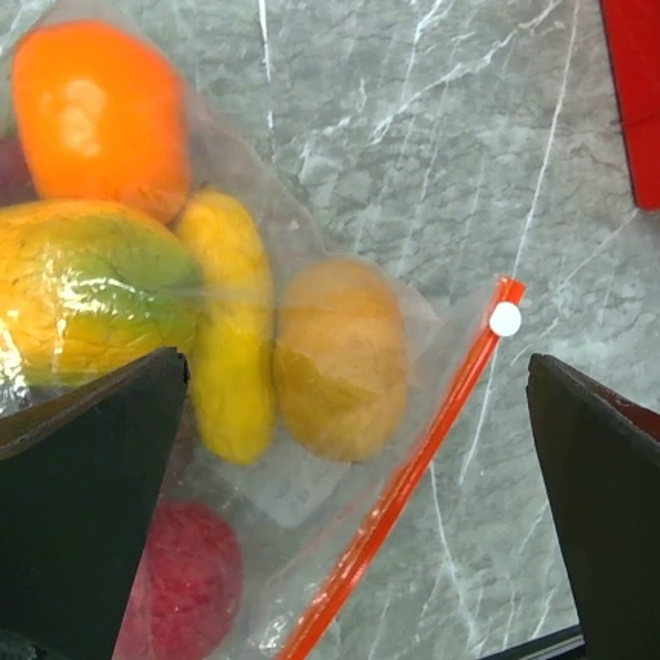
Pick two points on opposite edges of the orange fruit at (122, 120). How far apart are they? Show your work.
Physical size ≈ 5.6 cm
Edge pixels: (18, 131), (183, 115)
Apparent size = √((183 - 18)² + (131 - 115)²) = 166 px
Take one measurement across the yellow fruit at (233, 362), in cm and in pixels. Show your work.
Physical size ≈ 11.9 cm
Edge pixels: (218, 192), (242, 463)
Apparent size = √((242 - 218)² + (463 - 192)²) = 272 px
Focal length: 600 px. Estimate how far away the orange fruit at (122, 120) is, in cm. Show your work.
Depth = focal length · physical size / apparent size = 600 · 5.6 / 166 = 20.2 cm
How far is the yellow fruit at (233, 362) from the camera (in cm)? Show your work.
Depth = focal length · physical size / apparent size = 600 · 11.9 / 272 = 26.2 cm
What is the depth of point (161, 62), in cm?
22.9
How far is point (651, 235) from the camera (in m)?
0.417
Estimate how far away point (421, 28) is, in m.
0.351
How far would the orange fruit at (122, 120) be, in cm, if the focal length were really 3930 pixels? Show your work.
Depth = focal length · physical size / apparent size = 3930 · 5.6 / 166 = 132.6 cm
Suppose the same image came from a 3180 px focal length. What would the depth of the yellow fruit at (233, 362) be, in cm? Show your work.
Depth = focal length · physical size / apparent size = 3180 · 11.9 / 272 = 139.1 cm
